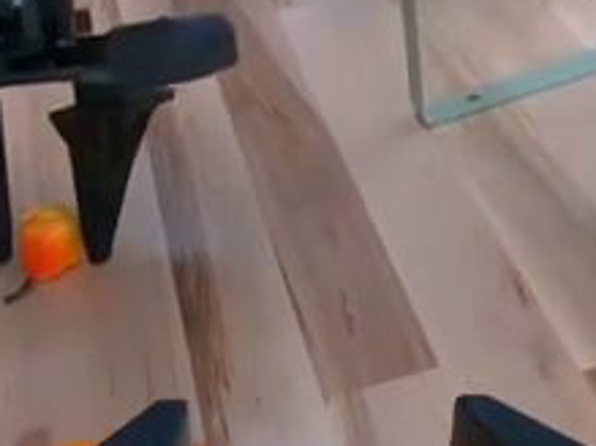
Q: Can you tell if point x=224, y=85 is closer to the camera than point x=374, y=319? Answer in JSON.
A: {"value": false}
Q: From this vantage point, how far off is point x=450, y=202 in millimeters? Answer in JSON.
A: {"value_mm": 382}
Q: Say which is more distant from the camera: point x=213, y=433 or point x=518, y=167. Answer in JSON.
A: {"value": "point x=518, y=167"}
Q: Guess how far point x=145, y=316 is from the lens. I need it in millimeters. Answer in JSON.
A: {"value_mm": 362}
